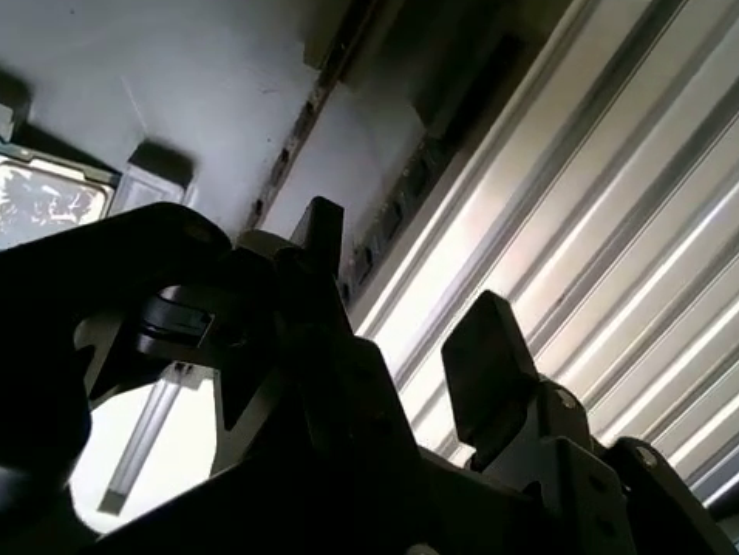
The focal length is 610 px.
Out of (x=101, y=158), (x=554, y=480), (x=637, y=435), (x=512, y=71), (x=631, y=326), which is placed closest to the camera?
(x=554, y=480)

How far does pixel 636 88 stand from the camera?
187 mm

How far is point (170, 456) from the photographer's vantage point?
25.4cm

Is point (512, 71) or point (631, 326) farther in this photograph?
point (631, 326)

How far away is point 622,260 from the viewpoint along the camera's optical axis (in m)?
0.219

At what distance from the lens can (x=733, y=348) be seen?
0.244m

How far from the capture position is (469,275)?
218mm

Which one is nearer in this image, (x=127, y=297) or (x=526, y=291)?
(x=127, y=297)

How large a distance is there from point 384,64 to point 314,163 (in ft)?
0.115

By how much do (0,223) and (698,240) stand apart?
22.8 cm

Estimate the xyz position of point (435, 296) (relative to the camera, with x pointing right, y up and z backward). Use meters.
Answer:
(0.024, -0.007, -0.221)

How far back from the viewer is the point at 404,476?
2.85 inches

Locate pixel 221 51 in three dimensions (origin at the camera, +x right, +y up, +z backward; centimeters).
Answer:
(-4.0, 6.1, -16.8)

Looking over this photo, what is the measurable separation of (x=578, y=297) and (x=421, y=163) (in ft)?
0.289

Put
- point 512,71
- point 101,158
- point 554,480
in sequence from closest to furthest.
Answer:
point 554,480 < point 512,71 < point 101,158

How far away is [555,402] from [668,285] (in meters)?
0.135

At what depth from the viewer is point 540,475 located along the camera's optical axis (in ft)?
0.310

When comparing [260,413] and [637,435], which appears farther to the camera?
[637,435]

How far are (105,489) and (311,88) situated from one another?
0.644 feet

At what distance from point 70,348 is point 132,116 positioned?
0.384 feet

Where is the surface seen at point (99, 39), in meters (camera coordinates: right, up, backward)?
(-0.072, 0.063, -0.165)

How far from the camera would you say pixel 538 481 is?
0.307 feet

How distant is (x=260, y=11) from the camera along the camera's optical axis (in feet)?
0.537
